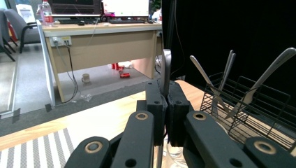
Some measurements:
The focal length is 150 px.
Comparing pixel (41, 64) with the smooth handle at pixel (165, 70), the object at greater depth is pixel (41, 64).
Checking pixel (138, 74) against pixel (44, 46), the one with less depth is pixel (44, 46).
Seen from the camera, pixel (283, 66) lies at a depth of 93 cm.
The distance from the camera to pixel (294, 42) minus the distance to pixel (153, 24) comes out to -96 cm.
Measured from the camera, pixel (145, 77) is 222 cm away.
